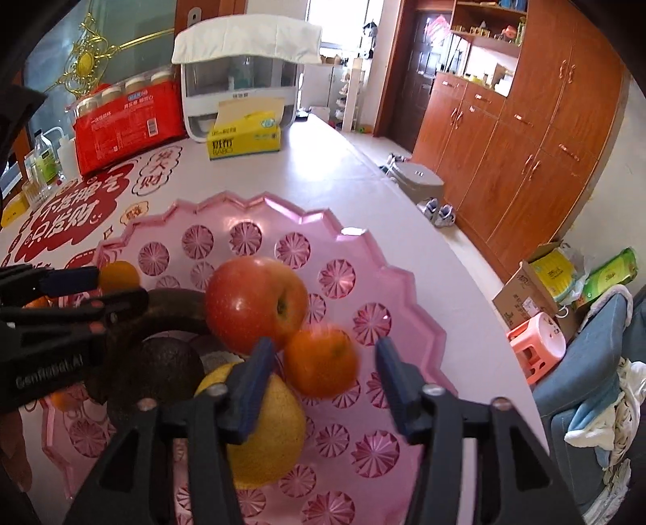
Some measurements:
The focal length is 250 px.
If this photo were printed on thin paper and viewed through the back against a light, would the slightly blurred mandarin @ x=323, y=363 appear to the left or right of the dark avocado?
left
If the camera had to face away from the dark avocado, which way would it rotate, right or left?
right
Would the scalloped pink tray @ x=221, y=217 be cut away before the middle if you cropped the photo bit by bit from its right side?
no
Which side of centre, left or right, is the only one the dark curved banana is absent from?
right
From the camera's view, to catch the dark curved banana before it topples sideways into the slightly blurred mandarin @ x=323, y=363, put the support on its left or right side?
right
